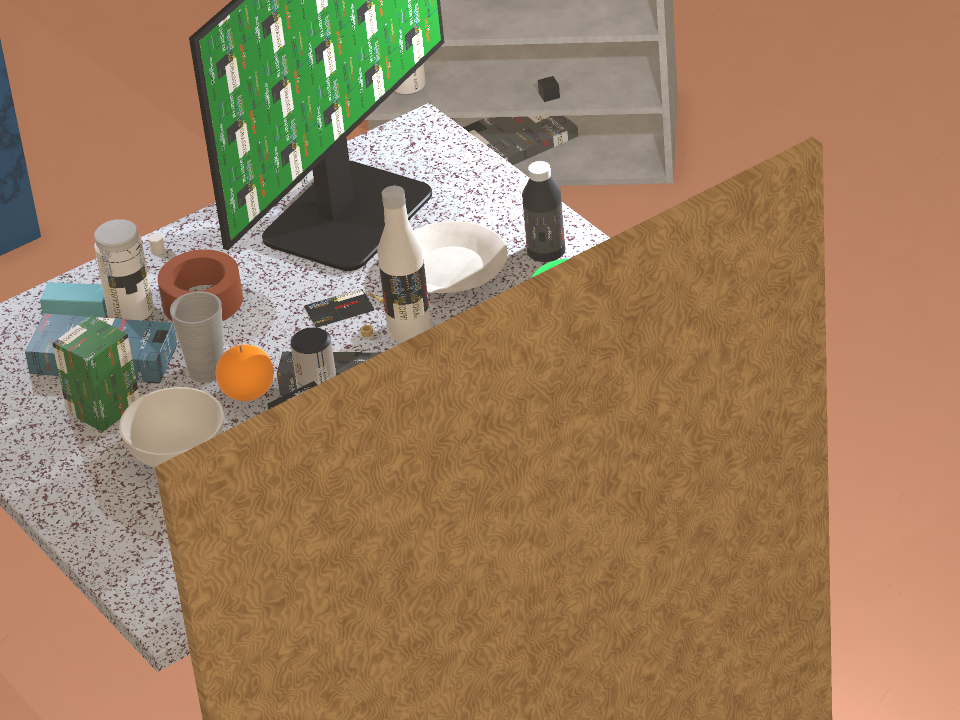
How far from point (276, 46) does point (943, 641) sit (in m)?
1.517

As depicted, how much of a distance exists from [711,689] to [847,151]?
1.934m

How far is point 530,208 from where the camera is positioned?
4.452 meters

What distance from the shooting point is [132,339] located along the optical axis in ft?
14.362

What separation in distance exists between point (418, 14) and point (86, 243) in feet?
5.302

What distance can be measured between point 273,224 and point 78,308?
0.314 m

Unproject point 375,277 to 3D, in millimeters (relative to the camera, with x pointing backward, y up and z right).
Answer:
(-4507, 115, -145)

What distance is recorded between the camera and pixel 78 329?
4.270 meters

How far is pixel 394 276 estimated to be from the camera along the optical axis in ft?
14.165

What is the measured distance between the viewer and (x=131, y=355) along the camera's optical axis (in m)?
4.279

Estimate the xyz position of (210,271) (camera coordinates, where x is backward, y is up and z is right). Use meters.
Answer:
(-4.508, 0.123, -0.375)

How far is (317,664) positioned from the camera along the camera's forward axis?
3907 millimetres

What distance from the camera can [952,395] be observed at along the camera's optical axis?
5536 millimetres

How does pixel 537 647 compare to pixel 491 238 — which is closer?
pixel 537 647

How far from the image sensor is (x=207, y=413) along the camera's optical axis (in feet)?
13.969

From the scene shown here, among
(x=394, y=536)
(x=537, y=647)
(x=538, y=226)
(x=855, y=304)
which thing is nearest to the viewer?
(x=394, y=536)

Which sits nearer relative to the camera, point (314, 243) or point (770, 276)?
point (770, 276)
